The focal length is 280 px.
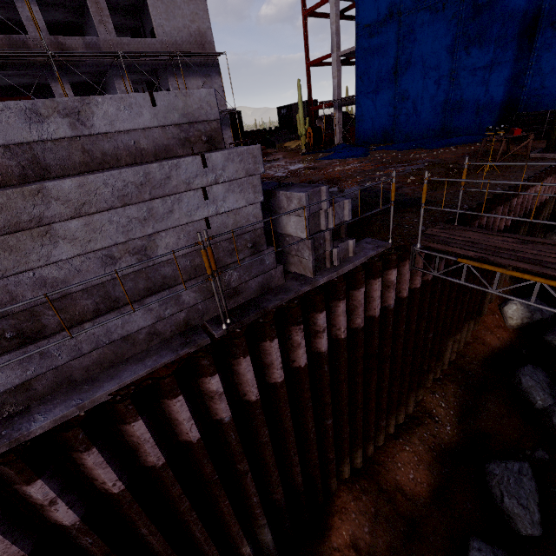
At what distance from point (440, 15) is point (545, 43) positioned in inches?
250

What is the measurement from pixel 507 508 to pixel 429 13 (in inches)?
995

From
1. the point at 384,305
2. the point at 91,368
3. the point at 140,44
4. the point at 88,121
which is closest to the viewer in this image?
the point at 88,121

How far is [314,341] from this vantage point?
16.2 ft

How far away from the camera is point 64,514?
122 inches

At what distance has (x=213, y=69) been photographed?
23828 mm

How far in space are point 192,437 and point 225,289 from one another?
2.10m

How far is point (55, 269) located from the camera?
2.92 metres

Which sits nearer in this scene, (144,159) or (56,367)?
(56,367)

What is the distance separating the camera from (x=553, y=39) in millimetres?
14078

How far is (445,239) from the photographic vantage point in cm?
558

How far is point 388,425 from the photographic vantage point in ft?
27.5

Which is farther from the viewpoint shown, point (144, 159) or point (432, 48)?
point (432, 48)

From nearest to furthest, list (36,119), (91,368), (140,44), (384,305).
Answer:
(36,119) → (91,368) → (384,305) → (140,44)

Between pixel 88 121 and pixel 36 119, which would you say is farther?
pixel 88 121

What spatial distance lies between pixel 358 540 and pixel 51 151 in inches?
383

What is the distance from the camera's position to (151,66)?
21.3m

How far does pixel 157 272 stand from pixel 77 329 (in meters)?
1.07

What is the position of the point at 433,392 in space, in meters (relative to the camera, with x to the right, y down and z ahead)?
(5.07, 3.74, 9.09)

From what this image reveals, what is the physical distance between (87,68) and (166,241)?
2424 cm

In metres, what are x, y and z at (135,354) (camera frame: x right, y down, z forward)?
(-1.89, 1.02, 3.70)

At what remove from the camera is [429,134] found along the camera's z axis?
20.3m

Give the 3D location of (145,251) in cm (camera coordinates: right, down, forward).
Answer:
(-161, -32, 339)
